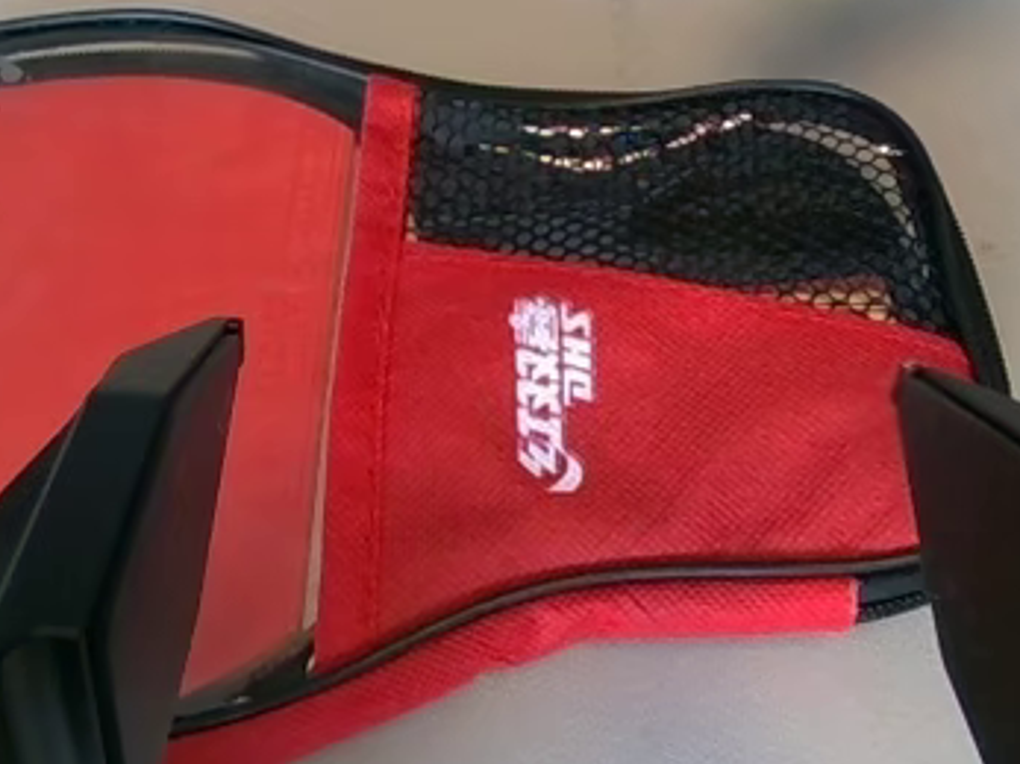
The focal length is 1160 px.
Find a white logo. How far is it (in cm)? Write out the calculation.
Location: (548, 395)
Endpoints: (516, 397), (593, 393)
Size in pixels = √((593 − 516)² + (397 − 393)²) = 77 px
True size ≈ 1.4 cm
Depth = focal length × true size / size in pixels = 1160 × 1.4 / 77 = 21.1 cm
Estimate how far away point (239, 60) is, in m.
0.263
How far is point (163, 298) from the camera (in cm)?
23.4
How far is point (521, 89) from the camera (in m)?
0.258
